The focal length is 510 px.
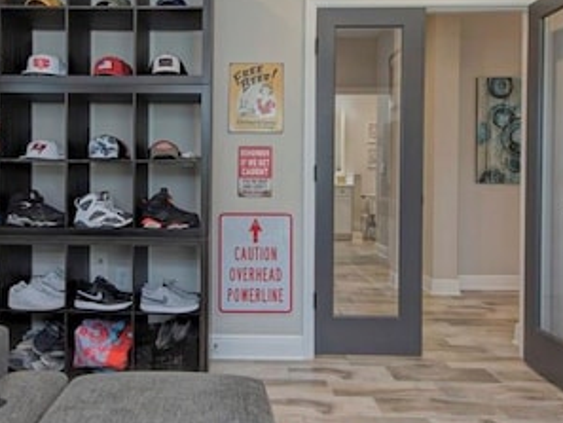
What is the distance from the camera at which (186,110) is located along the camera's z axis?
2.86 m

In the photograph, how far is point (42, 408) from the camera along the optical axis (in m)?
1.39

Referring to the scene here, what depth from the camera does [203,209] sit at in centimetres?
253

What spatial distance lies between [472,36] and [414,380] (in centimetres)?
332

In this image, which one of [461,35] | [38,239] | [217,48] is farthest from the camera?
[461,35]

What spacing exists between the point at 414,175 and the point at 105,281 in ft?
6.04

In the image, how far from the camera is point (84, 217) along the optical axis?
251 centimetres

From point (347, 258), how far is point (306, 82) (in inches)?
42.0

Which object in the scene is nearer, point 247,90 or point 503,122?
point 247,90

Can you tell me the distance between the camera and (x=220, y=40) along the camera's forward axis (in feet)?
9.47

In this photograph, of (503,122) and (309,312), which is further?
(503,122)

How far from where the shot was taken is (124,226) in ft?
8.36

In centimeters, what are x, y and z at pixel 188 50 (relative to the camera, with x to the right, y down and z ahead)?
(-54, -93, 284)

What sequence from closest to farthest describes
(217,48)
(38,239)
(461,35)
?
1. (38,239)
2. (217,48)
3. (461,35)

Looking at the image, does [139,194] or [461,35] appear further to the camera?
[461,35]

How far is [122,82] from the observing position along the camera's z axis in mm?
2436

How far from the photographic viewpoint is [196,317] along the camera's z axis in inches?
108

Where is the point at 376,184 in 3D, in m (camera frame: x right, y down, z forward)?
(0.55, -0.17, 3.19)

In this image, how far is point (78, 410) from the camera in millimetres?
1303

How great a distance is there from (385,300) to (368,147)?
918mm

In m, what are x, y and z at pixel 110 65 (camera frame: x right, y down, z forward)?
(-0.86, -0.74, 2.45)

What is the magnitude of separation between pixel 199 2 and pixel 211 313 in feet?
5.80

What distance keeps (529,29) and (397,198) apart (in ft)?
3.85
